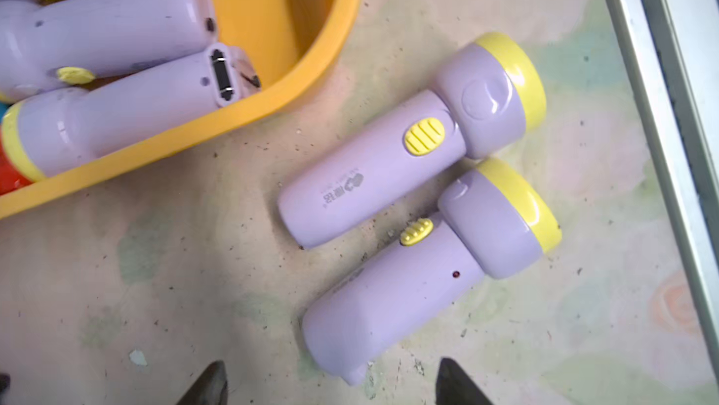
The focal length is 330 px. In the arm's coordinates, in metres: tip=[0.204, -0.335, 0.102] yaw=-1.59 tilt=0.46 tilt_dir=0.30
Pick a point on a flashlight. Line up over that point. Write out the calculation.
Flashlight: pixel (491, 230)
Where the gripper would land: (351, 286)
Offset right in the image ~ 0.057 m
Offset up in the image ~ 0.028 m
Image right, in the arm's axes = (cos(yaw), sin(yaw)) = (cos(-1.59), sin(-1.59)) = (-0.019, -1.000)
Image up, in the arm's axes = (-sin(yaw), cos(yaw)) = (1.000, -0.019)
Move = offset right * image right + offset up * image up = 0.057 * (-0.019, -1.000) + 0.028 * (1.000, -0.019) = (0.027, -0.058) m
Target = tip + move = (0.204, -0.335) + (0.027, -0.058) = (0.231, -0.393) m
Distance to move = sqrt(0.027**2 + (-0.058)**2) = 0.064 m
Lined up before moving (within 0.02 m)? 0.064 >= 0.02, so no
